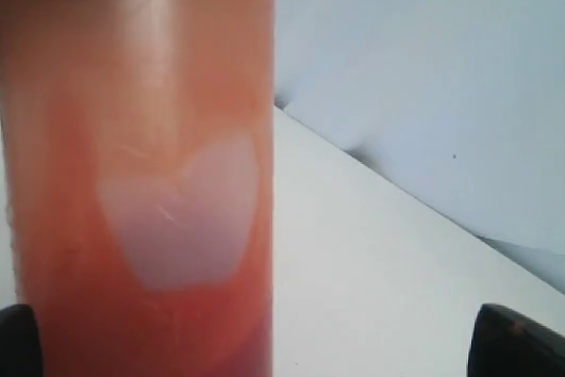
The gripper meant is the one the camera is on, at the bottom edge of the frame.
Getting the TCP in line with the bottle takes 2 cm left and 6 cm up.
